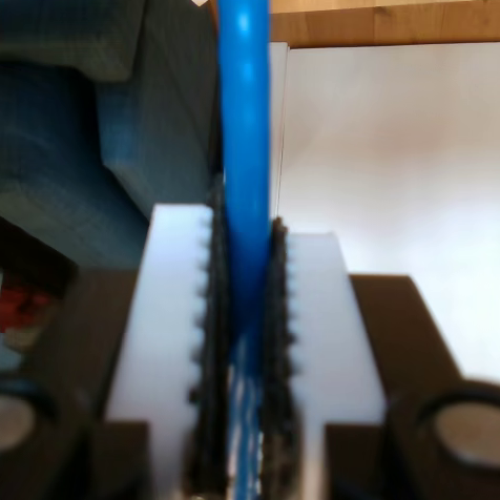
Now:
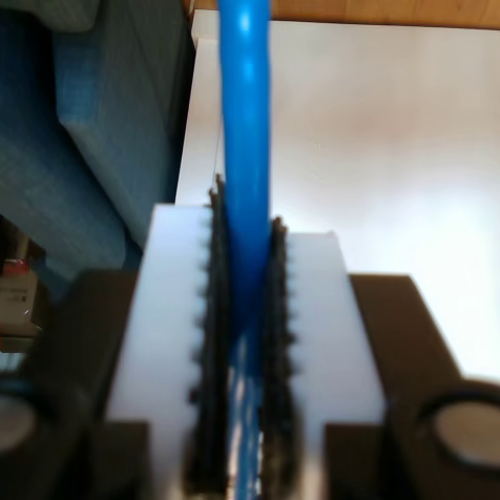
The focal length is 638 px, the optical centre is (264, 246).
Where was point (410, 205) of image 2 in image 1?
[446, 219]
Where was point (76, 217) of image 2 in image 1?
[124, 249]
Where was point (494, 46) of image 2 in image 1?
out of view
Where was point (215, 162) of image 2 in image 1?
hidden
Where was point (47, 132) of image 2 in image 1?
[94, 174]
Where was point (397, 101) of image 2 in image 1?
[429, 118]
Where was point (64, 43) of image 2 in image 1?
[106, 93]
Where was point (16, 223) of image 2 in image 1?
[70, 257]
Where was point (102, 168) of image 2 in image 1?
[145, 203]
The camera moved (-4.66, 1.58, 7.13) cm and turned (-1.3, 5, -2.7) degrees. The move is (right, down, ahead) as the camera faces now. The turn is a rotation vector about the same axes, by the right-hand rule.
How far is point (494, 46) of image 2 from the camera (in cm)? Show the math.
Same point in image 1: out of view, so can't triangulate
Depth by eye ≈ 194.3 cm
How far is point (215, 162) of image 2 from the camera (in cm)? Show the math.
Same point in image 1: hidden, so can't triangulate
Depth by eye ≈ 184.5 cm
